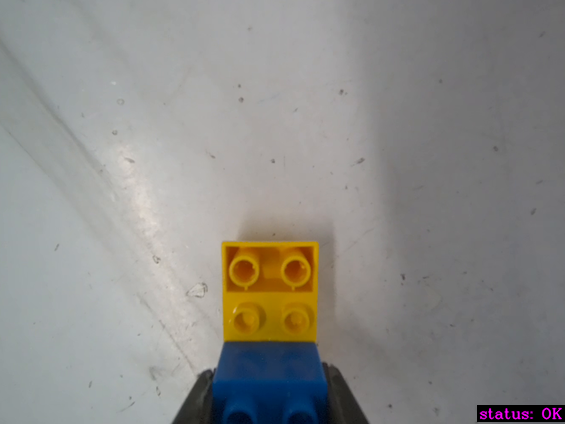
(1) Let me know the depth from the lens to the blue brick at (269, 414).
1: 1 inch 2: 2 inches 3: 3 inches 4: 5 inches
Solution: 3
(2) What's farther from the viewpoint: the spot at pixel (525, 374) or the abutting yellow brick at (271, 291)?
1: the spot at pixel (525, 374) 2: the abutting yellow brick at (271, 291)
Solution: 1
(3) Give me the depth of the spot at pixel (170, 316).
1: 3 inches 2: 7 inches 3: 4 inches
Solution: 3
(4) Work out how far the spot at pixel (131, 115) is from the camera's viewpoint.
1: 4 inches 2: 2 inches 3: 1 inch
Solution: 1
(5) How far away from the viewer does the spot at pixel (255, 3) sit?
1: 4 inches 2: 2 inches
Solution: 1
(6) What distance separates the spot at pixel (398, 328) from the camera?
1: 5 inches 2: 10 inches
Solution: 1
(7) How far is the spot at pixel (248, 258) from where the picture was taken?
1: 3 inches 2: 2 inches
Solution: 1
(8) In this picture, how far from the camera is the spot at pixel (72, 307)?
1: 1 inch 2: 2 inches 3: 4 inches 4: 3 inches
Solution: 3
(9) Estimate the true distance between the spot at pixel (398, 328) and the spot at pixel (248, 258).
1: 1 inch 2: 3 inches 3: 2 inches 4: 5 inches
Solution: 2
